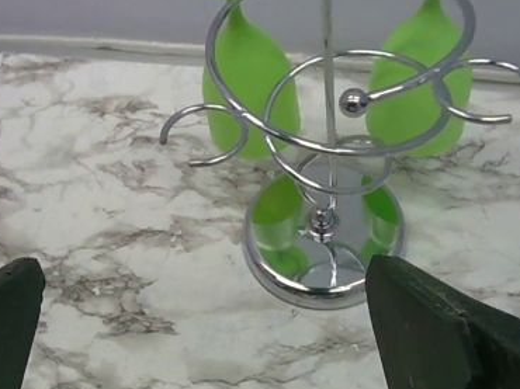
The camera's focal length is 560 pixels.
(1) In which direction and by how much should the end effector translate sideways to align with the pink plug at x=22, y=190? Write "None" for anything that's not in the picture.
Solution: None
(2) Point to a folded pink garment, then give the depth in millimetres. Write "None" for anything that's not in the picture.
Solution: None
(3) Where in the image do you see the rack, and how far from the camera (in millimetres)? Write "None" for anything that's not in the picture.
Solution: x=328, y=271, 471 millimeters
